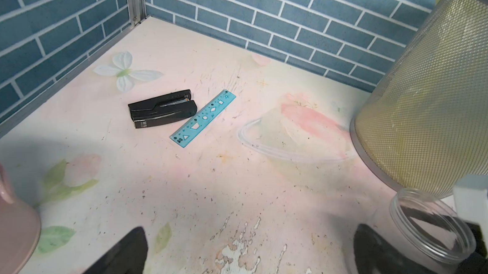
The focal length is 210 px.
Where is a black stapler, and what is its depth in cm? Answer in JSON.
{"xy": [170, 108], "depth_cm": 34.9}
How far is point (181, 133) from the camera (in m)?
0.35
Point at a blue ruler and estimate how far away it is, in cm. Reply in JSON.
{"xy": [188, 131], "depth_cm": 35.7}
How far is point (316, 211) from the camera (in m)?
0.33
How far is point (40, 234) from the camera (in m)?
0.23
